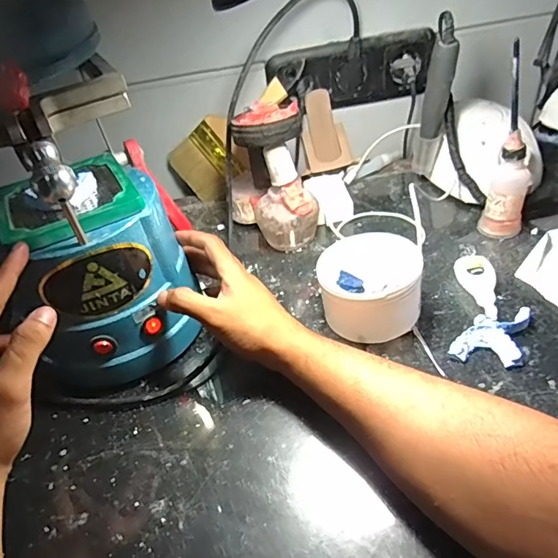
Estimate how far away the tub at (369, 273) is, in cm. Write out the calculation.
Endpoints: (410, 183), (409, 332)
Real span ≈ 14.1 cm
Apparent span = √((410 - 409)² + (332 - 183)²) = 149 px
Focal length ≈ 480 px
Distance = focal length × real span / apparent span = 480 × 14.1 / 149 = 45.4 cm
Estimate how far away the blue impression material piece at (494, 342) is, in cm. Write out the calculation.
Endpoints: (447, 354), (524, 354)
Real span ≈ 6.9 cm
Apparent span = 524 - 447 = 77 px
Distance = focal length × real span / apparent span = 480 × 6.9 / 77 = 43.0 cm
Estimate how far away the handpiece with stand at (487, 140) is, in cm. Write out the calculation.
Endpoints: (428, 160), (542, 160)
Real span ≈ 13.0 cm
Apparent span = 542 - 428 = 114 px
Distance = focal length × real span / apparent span = 480 × 13.0 / 114 = 54.7 cm
